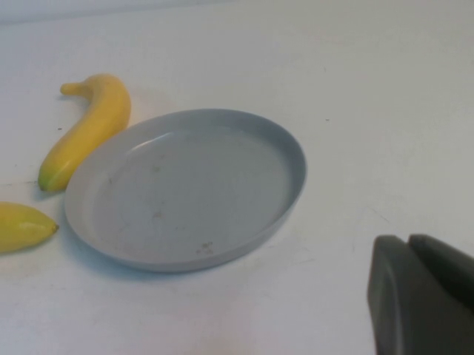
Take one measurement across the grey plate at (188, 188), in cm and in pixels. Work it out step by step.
Physical span ≈ 18.7 cm
Opposite edges: (67, 214), (305, 167)
Span in pixels = √((305 - 67)² + (214 - 167)²) = 243 px
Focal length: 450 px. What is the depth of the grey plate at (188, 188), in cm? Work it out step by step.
Depth = focal length × physical span / span in pixels = 450 × 18.7 / 243 = 34.6 cm
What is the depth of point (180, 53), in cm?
58.2
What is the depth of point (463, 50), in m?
0.502
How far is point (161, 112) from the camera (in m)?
0.469
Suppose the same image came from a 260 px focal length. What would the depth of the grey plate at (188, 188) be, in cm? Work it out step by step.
Depth = focal length × physical span / span in pixels = 260 × 18.7 / 243 = 20.0 cm
